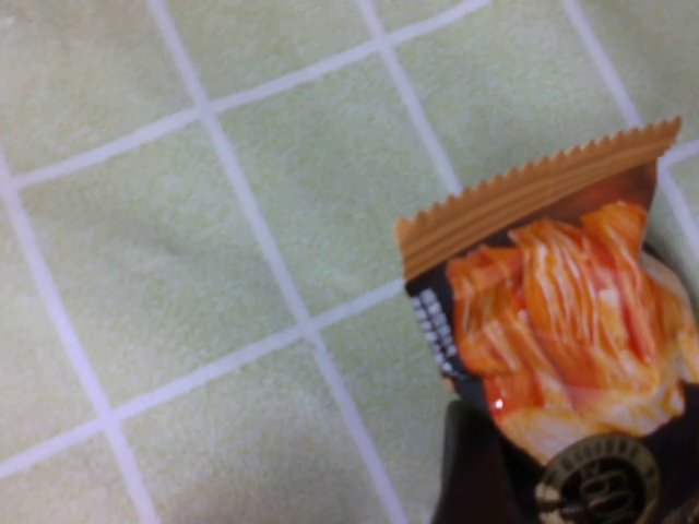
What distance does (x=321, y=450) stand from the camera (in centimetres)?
12.6

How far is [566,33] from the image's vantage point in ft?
0.490

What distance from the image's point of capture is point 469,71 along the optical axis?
14.5 cm

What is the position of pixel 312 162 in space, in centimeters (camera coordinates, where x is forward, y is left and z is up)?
(13.7, 0.7, 2.4)

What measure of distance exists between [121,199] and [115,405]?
0.130 ft

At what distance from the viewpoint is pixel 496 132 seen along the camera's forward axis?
14.3 centimetres

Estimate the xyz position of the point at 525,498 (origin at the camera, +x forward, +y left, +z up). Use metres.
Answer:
(0.103, -0.027, -0.034)

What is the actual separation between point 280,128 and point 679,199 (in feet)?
0.287

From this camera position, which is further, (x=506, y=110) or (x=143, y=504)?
(x=506, y=110)

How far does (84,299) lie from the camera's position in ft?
0.414

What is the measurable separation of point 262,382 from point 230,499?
0.072ft

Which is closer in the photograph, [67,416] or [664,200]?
[67,416]

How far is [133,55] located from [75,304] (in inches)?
2.05

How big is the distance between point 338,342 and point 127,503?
4.8 cm

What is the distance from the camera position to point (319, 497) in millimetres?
125

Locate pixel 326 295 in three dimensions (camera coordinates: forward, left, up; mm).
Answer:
(132, 4, -4)

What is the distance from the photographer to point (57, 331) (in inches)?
4.91

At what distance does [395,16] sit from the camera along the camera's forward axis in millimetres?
145

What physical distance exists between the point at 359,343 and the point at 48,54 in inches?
3.36

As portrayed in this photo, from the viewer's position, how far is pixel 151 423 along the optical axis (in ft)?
0.405
